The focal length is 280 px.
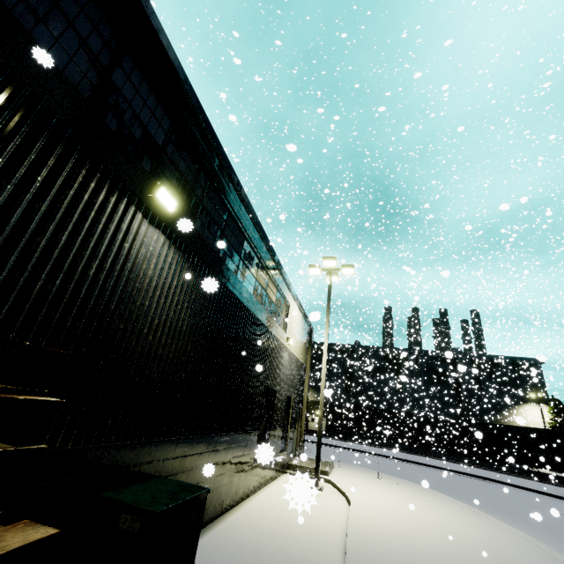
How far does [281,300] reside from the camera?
42.1 ft

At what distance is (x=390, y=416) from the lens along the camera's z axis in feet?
158

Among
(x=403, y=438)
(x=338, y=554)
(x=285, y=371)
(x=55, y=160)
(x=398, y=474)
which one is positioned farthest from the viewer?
(x=403, y=438)

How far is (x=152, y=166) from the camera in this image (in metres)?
4.87

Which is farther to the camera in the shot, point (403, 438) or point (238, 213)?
point (403, 438)

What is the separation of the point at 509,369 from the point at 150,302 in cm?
6006

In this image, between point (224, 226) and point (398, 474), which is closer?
point (224, 226)

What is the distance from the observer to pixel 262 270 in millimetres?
10289

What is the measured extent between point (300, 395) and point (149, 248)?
14366 millimetres

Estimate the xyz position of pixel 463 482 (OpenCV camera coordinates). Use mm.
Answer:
(12141, 13441, 18906)

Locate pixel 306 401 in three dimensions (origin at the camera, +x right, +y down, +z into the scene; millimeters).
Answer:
(1481, 7298, 17234)

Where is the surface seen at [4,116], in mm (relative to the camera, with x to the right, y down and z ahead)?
(-2707, -1614, 2754)

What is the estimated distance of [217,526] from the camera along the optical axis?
6602mm

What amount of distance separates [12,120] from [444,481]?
979 inches

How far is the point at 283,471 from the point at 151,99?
48.0ft

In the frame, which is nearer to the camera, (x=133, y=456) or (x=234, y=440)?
(x=133, y=456)

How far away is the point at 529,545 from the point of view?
25.2 feet

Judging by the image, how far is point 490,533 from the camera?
8.27 m

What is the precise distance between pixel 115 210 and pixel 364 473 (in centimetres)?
1733

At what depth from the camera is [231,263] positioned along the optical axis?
787 centimetres

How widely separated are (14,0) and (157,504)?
577cm

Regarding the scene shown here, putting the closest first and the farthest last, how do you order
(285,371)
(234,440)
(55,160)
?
(55,160)
(234,440)
(285,371)

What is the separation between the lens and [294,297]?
14328 millimetres
